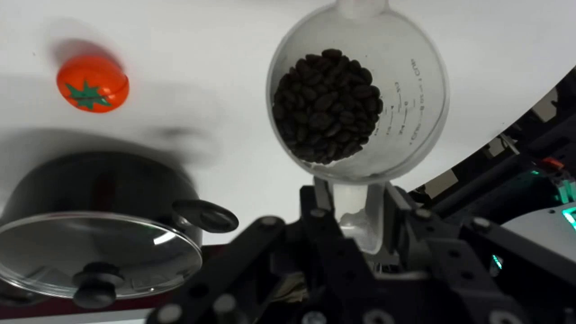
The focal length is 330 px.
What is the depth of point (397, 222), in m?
0.139
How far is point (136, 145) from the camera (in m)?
0.415
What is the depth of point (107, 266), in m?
0.421
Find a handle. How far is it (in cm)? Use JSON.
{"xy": [207, 215], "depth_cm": 38.4}
